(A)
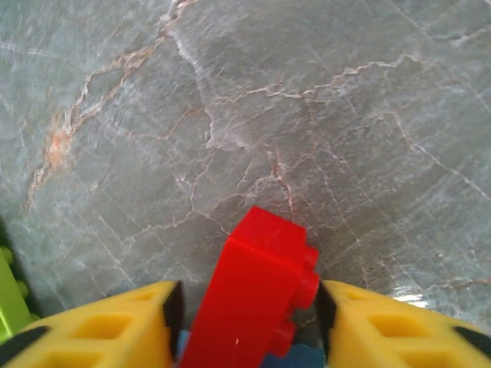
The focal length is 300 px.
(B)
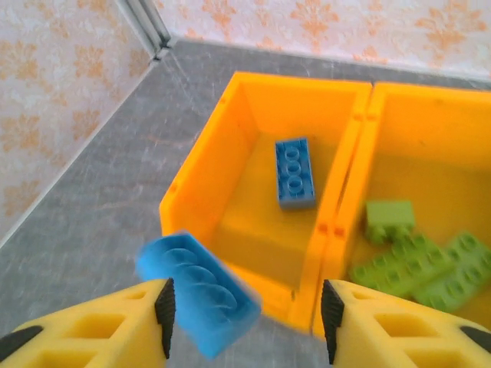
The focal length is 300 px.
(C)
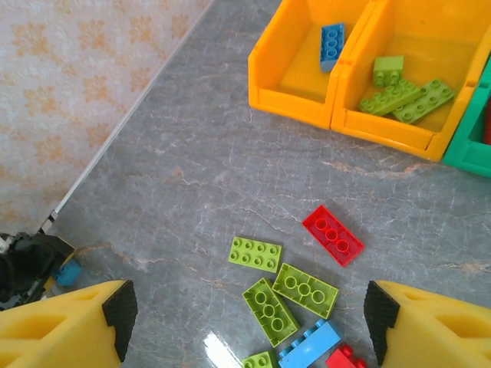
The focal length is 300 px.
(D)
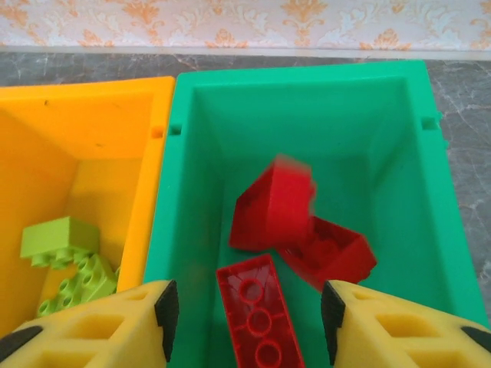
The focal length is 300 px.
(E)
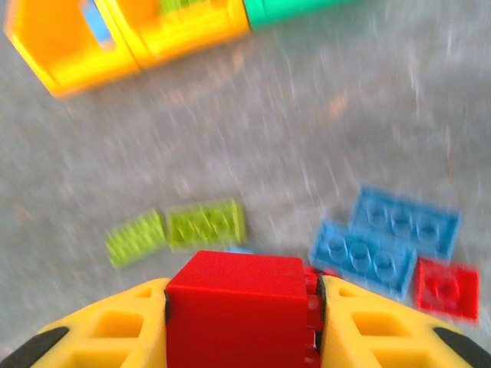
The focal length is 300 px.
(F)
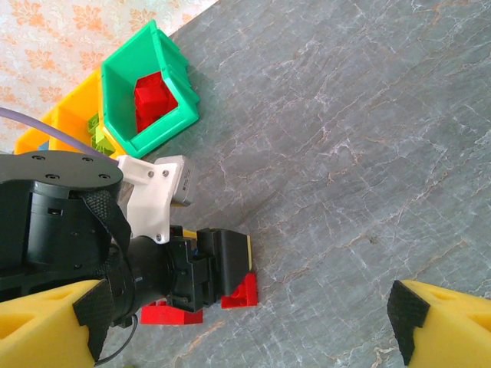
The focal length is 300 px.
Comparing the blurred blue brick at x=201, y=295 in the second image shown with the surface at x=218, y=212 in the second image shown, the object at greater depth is the surface at x=218, y=212 in the second image shown.
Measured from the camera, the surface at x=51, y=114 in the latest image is 53 centimeters away.
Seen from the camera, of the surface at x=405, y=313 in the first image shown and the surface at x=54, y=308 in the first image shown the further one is the surface at x=54, y=308 in the first image shown.
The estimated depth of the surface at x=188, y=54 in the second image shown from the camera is 45 centimeters.
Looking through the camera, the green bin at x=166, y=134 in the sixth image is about 42 centimeters away.
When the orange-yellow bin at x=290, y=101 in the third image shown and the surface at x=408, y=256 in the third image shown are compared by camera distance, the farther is the orange-yellow bin at x=290, y=101 in the third image shown.
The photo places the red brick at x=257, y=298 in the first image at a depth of 7 centimeters.
